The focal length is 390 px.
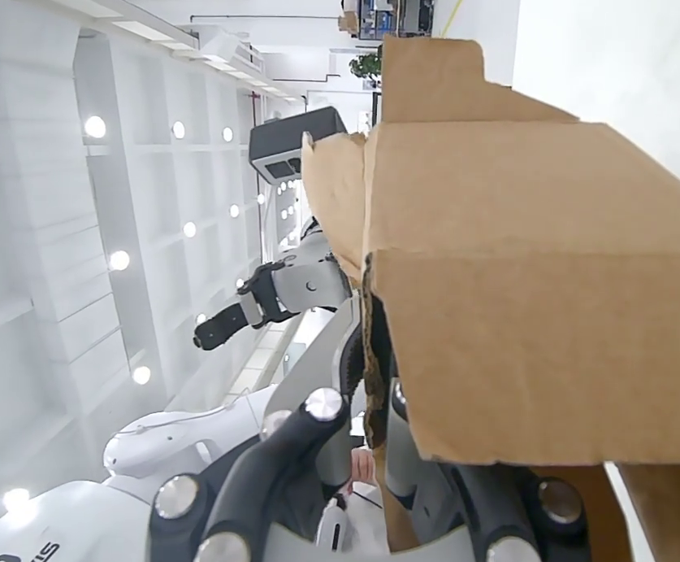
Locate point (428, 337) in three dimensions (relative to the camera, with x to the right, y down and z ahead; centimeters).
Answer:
(1.5, 1.0, 6.7)

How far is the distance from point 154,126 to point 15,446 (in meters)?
3.927

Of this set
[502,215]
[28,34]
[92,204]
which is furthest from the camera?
[92,204]

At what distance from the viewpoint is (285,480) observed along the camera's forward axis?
71 mm

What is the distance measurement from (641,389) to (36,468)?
5.273m

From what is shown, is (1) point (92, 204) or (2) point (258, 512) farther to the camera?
(1) point (92, 204)

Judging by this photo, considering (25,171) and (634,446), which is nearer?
(634,446)

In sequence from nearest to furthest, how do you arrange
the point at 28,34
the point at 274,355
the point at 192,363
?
the point at 28,34, the point at 192,363, the point at 274,355

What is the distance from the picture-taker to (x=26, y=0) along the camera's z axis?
3.609 meters

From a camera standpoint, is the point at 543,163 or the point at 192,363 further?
the point at 192,363

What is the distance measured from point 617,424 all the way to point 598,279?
0.026 metres

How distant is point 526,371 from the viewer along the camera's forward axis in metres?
0.063

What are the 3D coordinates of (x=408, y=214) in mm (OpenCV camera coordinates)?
(14, -14, 83)

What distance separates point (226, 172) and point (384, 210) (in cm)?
716.9

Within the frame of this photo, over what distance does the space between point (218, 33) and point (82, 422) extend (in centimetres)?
489.2

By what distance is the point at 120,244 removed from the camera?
16.391 feet

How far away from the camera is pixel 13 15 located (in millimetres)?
3558

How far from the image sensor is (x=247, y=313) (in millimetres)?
297

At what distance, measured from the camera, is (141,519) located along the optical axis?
1.315ft

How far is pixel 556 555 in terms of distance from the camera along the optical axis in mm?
57

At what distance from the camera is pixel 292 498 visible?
72 millimetres

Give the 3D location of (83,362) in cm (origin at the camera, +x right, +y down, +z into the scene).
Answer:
(-282.0, 89.5, 441.7)

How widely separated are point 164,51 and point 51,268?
3102 millimetres
